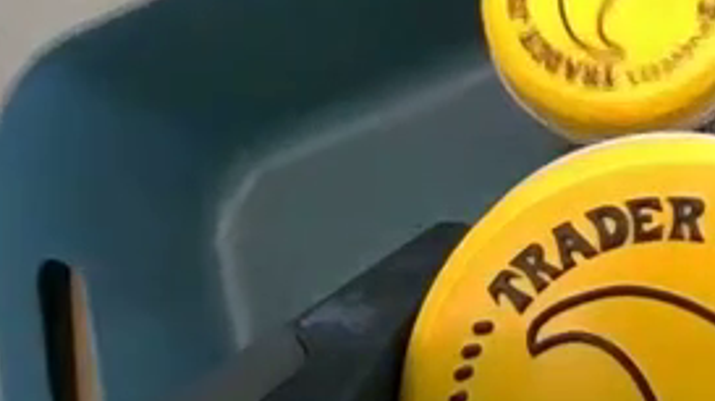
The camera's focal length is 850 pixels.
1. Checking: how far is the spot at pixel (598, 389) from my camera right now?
6.9 centimetres.
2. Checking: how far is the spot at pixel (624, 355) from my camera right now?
6.8 centimetres.
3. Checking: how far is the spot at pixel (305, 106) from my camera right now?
26.5 centimetres.
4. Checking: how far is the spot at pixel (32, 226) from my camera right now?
23.5 centimetres.
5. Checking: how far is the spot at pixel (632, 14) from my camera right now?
13.5 centimetres.
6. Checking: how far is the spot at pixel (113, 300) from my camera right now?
25.2 centimetres.
